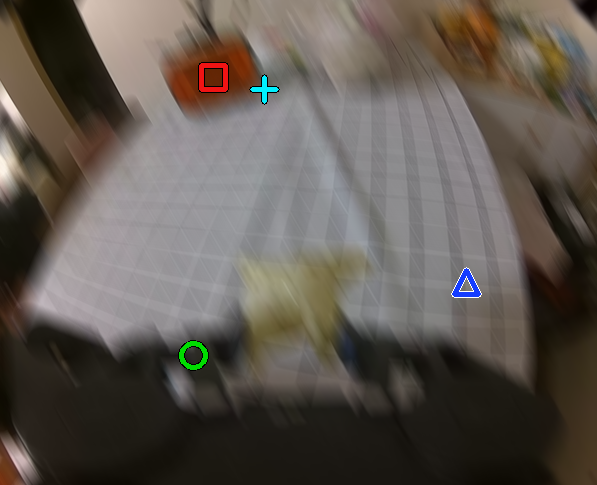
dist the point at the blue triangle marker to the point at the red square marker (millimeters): 575
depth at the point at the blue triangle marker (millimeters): 252
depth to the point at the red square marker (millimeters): 475
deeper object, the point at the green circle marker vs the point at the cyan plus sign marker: point at the cyan plus sign marker
